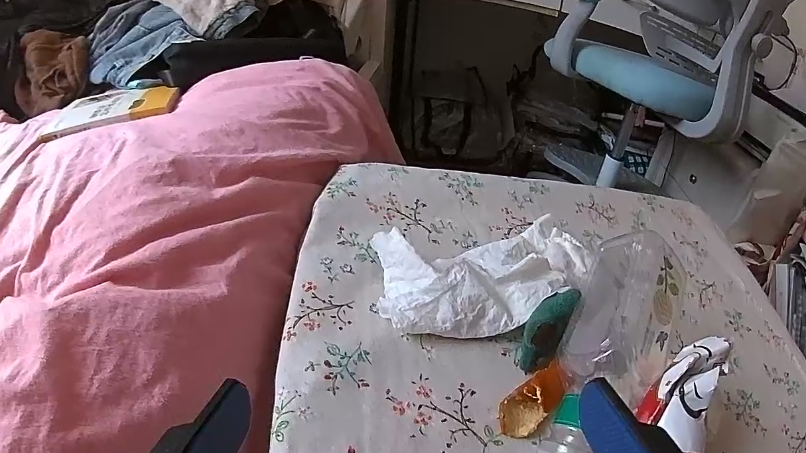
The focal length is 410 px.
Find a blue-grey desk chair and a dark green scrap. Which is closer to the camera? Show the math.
Blue-grey desk chair: at (668, 56), depth ~ 57.4 cm
Dark green scrap: at (544, 327), depth ~ 24.6 cm
Depths: 24.6 < 57.4
Closer to the camera: dark green scrap
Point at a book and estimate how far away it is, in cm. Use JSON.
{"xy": [109, 111], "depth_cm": 46.5}
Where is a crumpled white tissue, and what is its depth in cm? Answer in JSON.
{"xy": [469, 288], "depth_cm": 27.5}
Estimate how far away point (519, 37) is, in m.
1.293
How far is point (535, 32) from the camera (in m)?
1.269
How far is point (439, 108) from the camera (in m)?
1.252
